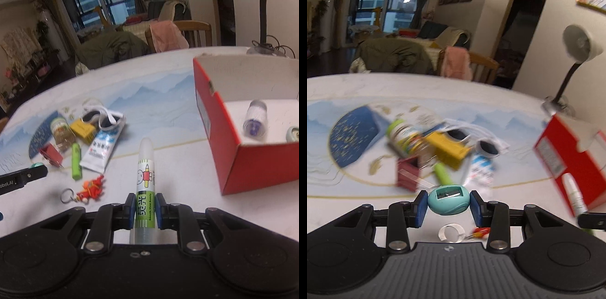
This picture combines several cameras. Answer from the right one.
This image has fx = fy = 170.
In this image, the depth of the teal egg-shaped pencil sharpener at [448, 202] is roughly 12.9 cm.
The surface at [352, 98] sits 37.6 cm from the camera.
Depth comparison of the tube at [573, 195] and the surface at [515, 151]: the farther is the surface at [515, 151].
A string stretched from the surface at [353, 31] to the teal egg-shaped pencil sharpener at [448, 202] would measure 352.3 cm.
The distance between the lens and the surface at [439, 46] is 211.6 cm.
